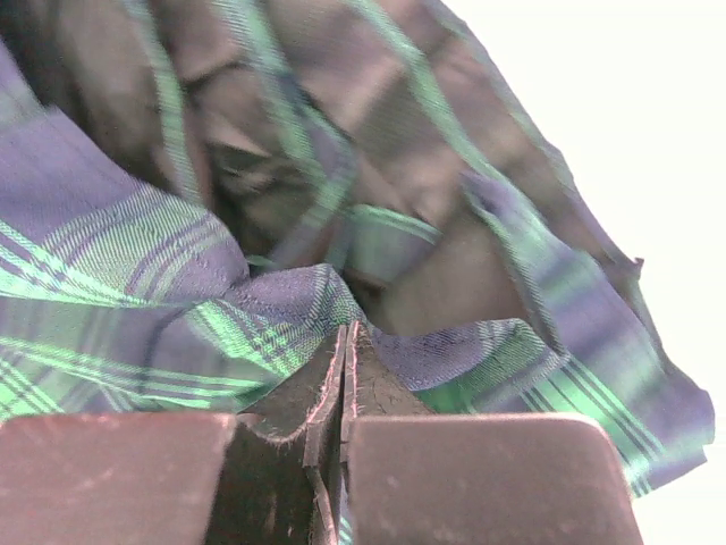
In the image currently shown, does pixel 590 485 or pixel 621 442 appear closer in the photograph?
pixel 590 485

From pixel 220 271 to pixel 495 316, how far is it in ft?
0.46

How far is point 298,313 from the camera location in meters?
0.18

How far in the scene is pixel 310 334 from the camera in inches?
7.12

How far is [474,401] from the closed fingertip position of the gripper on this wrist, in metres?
0.10

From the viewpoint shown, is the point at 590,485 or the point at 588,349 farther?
the point at 588,349

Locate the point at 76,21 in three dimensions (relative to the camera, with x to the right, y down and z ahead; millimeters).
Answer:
(-130, -115, 199)

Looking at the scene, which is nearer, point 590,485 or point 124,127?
point 590,485

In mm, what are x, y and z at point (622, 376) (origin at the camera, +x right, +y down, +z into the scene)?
(139, 54, 241)

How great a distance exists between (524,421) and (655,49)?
26.5cm

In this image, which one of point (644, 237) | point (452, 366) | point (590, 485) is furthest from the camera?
point (644, 237)

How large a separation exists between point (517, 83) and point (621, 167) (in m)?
0.07

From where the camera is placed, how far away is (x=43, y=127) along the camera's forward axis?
17.5cm

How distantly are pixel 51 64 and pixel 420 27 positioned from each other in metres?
0.17

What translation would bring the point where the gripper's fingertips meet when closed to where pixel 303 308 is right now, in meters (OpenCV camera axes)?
(-0.019, -0.006, 0.029)

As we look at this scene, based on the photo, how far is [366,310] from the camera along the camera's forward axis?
250mm

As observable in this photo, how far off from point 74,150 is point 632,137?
265 millimetres

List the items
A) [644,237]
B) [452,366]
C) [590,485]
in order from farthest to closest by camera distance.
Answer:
[644,237] → [452,366] → [590,485]

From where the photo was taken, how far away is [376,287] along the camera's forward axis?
246 mm

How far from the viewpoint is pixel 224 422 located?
0.04m

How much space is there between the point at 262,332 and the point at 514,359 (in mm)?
117

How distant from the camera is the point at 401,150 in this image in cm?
22.3

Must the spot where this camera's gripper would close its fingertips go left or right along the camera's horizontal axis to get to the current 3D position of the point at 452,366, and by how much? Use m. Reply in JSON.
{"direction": "right", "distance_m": 0.042}

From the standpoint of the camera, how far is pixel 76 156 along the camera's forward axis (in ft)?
0.58

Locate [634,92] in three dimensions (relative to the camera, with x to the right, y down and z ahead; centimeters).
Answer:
(13.9, -9.5, 22.9)

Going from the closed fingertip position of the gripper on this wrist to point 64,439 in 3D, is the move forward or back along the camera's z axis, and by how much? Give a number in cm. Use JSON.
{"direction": "back", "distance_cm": 11.6}

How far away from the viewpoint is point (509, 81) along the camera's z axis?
22.4 centimetres
